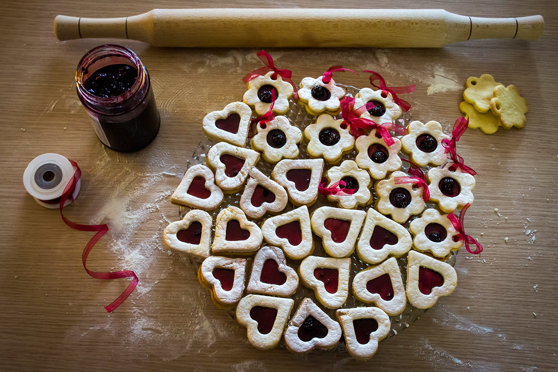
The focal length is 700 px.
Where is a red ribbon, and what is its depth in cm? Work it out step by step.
Pixel: (92, 243)
Edge pixels: (70, 160), (122, 301)
Size in the image = √((122 - 70)² + (301 - 160)²) = 150 px
Physical size ≈ 13.0 cm
Depth = focal length · physical size / size in the image = 700 · 13.0 / 150 = 60.7 cm
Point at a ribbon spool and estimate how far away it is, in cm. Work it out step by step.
Pixel: (49, 179)
Edge pixels: (38, 156), (64, 206)
Size in the image = √((64 - 38)² + (206 - 156)²) = 56 px
Physical size ≈ 4.9 cm
Depth = focal length · physical size / size in the image = 700 · 4.9 / 56 = 61.3 cm
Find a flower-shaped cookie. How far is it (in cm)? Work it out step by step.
Pixel: (265, 94)
Edge pixels: (244, 93), (292, 95)
Size in the image = √((292 - 244)² + (95 - 93)²) = 48 px
Physical size ≈ 4.2 cm
Depth = focal length · physical size / size in the image = 700 · 4.2 / 48 = 61.2 cm
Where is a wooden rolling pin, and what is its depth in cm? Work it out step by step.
Pixel: (298, 28)
Edge pixels: (54, 28), (543, 28)
Size in the image = 543 - 54 = 489 px
Physical size ≈ 45.9 cm
Depth = focal length · physical size / size in the image = 700 · 45.9 / 489 = 65.7 cm
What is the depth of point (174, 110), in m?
0.658
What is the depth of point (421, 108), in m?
0.664
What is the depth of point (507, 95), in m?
0.663
